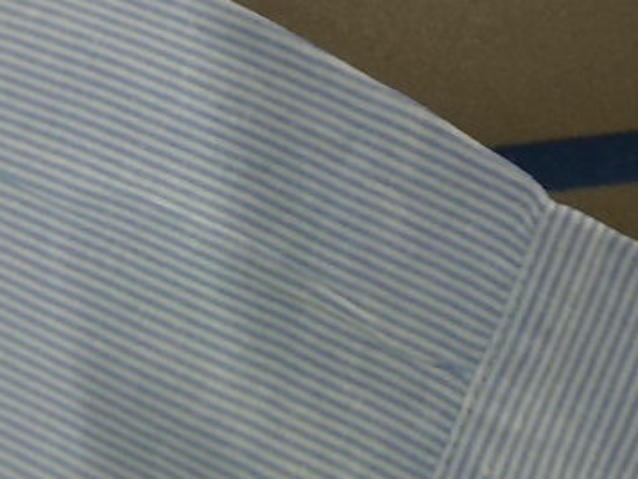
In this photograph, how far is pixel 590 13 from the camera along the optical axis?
0.518 feet

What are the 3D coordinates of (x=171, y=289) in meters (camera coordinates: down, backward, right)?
(0.010, -0.168, -0.029)

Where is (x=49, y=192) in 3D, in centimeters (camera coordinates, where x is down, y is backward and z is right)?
(-0.9, -17.4, -5.4)

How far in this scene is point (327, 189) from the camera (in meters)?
0.163

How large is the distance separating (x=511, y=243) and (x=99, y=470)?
9.3 cm

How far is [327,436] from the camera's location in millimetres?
160

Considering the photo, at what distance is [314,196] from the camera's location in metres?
0.164

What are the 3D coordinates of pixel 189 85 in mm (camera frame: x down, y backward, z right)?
(-31, -170, -26)

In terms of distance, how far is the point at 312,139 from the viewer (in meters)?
0.164

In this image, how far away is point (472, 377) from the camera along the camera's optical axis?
0.510 ft

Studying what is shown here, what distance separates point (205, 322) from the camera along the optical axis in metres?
0.166

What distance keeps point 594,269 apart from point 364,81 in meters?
0.057

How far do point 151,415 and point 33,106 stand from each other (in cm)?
6.7

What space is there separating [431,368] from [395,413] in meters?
0.011

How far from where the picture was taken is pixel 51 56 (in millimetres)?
175

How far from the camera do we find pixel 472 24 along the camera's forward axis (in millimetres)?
162

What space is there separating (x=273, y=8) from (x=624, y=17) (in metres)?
0.069

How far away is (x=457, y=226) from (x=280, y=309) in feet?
0.125
